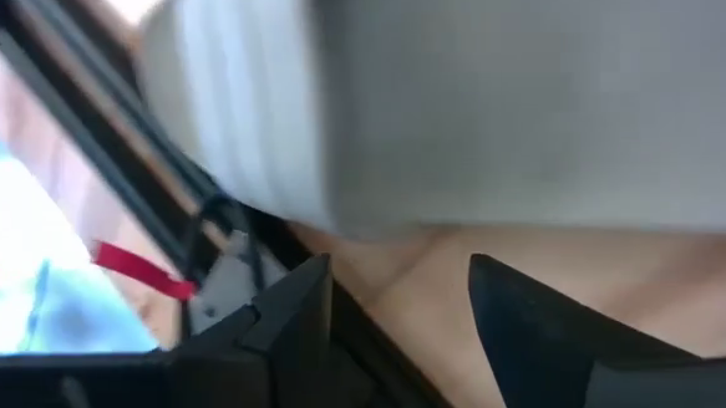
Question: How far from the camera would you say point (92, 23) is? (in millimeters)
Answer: I'd say 233mm.

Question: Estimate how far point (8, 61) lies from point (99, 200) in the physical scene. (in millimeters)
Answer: It's about 102mm.

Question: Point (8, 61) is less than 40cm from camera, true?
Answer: yes

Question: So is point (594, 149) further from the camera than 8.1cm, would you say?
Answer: yes

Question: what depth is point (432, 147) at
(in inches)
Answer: Maybe 6.0in.

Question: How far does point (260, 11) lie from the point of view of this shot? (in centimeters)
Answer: The depth is 13.1cm.

